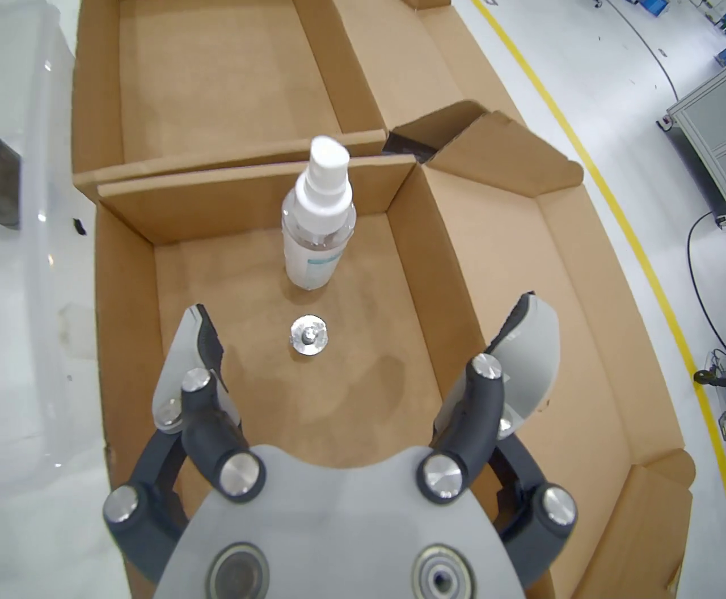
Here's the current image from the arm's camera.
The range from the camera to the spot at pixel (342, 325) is 9.0 in.
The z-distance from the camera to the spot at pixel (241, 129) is 10.1 in.
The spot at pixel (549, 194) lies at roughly 12.3 in from the camera.
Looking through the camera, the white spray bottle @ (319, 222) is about 5.0 in away.
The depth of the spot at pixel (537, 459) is 6.7 in.
